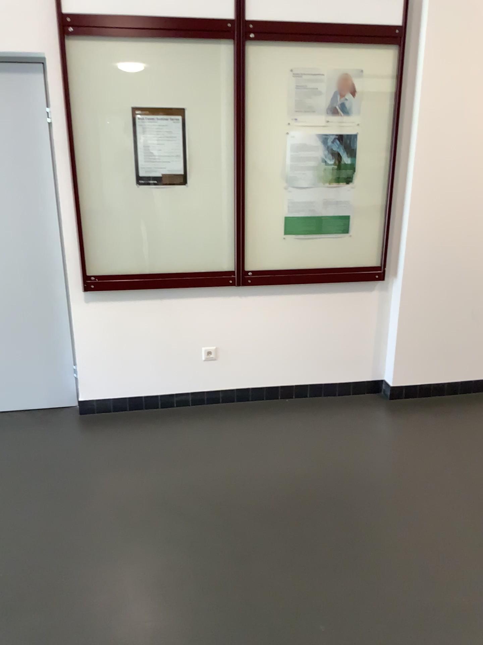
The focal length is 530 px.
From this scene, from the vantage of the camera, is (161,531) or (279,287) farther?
(279,287)

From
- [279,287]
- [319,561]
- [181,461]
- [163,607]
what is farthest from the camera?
[279,287]

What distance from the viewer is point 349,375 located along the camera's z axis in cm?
356

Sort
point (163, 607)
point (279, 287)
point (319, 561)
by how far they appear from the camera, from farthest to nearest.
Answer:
1. point (279, 287)
2. point (319, 561)
3. point (163, 607)

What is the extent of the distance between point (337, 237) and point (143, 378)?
4.85ft

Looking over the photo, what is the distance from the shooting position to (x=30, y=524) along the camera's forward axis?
2.34 m

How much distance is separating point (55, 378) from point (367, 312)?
203 centimetres

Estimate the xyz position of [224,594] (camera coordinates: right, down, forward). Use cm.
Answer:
(-6, 103, 197)

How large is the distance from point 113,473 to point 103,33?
2.22 metres

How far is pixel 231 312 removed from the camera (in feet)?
10.8

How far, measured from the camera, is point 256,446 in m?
2.97

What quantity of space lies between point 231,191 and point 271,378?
4.01 ft

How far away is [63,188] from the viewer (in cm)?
296

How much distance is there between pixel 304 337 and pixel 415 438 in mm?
896

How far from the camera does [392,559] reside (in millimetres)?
2137

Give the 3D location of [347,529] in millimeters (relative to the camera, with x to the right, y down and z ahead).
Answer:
(460, 921, 2303)

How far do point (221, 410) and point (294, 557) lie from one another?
1335 mm

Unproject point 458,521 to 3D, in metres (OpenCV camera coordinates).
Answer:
(0.96, 0.91, 2.35)

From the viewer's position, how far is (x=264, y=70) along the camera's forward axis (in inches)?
114

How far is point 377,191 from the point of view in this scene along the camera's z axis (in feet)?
10.5

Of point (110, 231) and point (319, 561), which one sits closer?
point (319, 561)

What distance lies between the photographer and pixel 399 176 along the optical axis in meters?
3.18

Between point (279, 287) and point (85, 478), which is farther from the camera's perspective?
point (279, 287)
